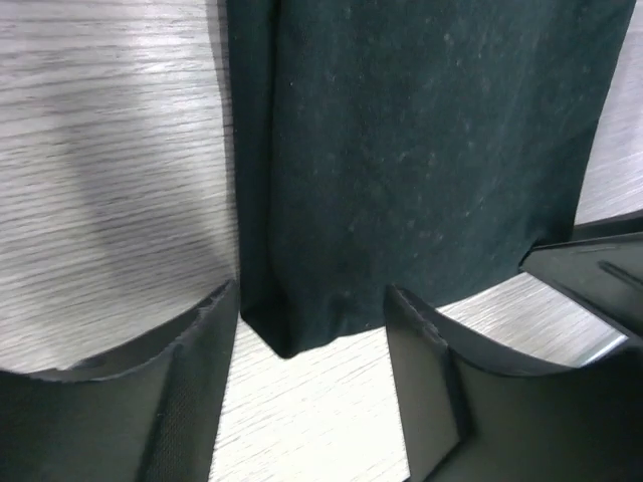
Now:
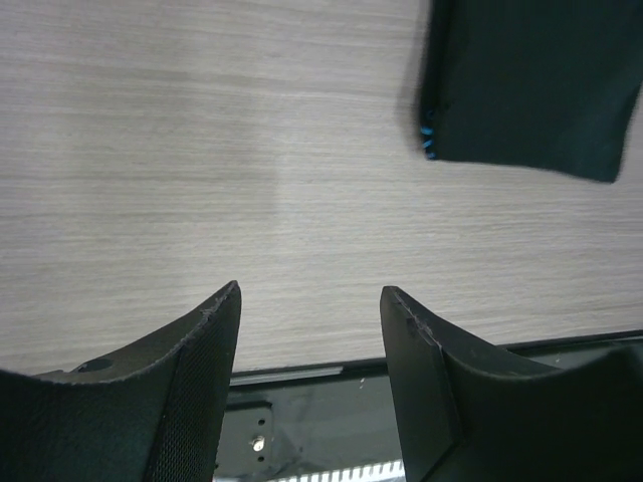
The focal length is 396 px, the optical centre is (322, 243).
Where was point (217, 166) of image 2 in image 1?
out of view
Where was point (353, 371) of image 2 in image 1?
out of view
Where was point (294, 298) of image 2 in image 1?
out of view
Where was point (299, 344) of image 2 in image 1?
out of view
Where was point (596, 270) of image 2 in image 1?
hidden
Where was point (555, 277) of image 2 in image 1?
hidden
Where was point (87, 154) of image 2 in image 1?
out of view
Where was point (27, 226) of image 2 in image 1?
out of view
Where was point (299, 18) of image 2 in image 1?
out of view
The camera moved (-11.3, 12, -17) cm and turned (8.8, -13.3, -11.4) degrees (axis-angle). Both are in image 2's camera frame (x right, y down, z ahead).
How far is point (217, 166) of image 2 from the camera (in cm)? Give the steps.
In image 1: out of view, so can't triangulate
Depth ≈ 27.9 cm
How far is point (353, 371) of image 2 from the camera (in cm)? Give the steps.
In image 1: out of view, so can't triangulate
Depth ≈ 36.2 cm
